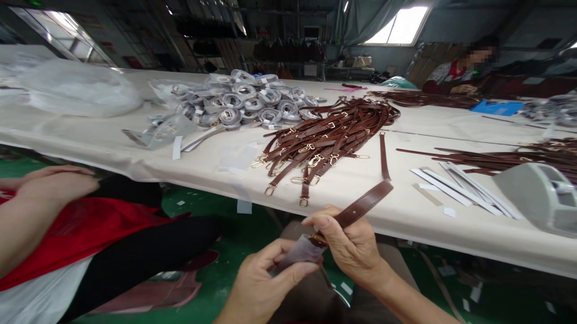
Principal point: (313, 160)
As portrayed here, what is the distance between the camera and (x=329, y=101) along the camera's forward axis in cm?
110.2

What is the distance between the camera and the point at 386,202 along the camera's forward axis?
387mm

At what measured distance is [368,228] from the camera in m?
0.164

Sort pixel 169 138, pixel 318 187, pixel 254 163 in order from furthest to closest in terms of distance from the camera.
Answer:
pixel 169 138, pixel 254 163, pixel 318 187

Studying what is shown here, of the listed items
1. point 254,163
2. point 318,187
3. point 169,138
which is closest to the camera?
point 318,187

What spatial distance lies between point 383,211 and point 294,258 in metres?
0.274

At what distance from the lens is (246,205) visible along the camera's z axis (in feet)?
1.653

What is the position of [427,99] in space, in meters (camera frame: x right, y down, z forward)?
(0.901, -0.640, 1.152)

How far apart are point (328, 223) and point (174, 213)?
4.590 ft

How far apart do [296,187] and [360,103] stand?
91.8 cm

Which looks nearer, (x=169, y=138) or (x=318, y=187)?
(x=318, y=187)

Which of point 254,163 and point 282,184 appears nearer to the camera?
point 282,184

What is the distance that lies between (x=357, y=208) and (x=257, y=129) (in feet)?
2.144

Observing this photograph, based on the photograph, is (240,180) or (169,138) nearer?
(240,180)

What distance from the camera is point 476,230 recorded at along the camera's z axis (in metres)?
0.342

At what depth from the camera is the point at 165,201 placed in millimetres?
1114

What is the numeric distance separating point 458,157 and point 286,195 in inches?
25.76

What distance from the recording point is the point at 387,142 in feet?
2.062

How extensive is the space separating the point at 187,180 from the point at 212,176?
123mm

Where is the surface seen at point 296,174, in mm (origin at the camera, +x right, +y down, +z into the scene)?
(-51, 61, 442)

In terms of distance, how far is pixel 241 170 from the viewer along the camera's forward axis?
0.453m

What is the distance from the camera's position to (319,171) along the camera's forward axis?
45.3 centimetres

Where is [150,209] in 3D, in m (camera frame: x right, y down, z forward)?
(-0.802, 0.329, 0.711)
